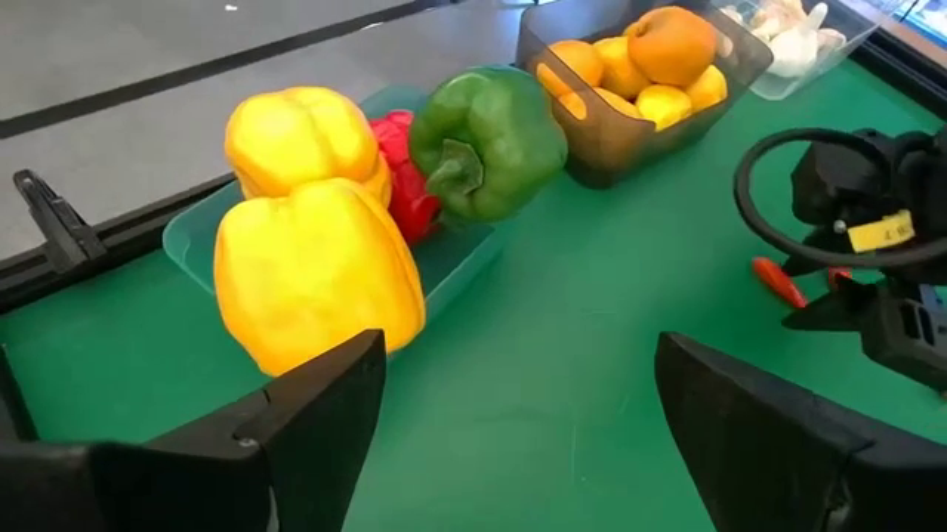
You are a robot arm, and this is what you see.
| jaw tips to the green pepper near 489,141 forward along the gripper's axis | 13.5 centimeters |
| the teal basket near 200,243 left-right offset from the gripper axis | Left 15.2 centimeters |
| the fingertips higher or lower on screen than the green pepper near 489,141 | Lower |
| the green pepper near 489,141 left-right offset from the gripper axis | Left 0.5 centimeters |
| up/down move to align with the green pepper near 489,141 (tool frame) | Up 3.6 centimeters |
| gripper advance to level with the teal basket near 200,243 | 13.6 centimeters |
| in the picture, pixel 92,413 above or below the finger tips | Below |
